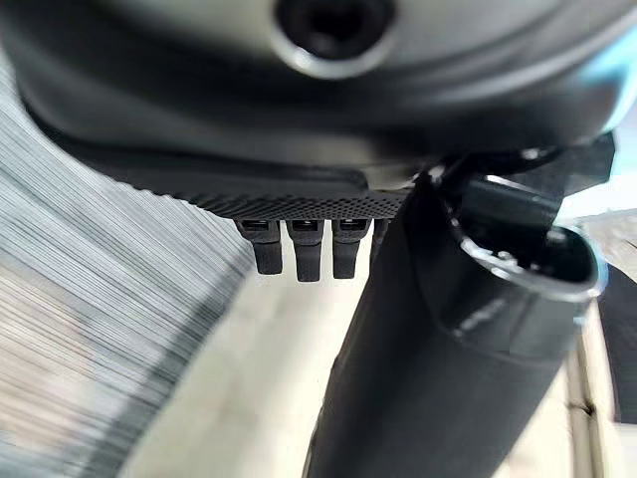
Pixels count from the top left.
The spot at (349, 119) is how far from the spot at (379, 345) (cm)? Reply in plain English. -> Roughly 5.1 centimetres in a straight line.
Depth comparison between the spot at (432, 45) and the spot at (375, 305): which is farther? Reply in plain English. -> Looks like the spot at (375, 305).
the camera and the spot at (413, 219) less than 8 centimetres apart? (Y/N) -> Y
